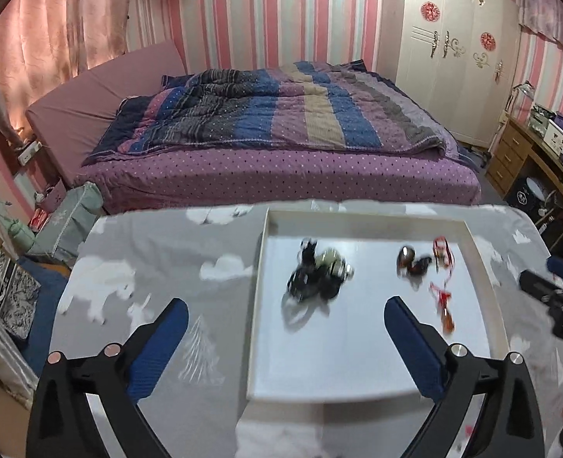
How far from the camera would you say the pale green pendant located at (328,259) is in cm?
29.9 cm.
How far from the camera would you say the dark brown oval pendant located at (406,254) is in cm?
30.4 cm.
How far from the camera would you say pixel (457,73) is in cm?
152.7 cm.
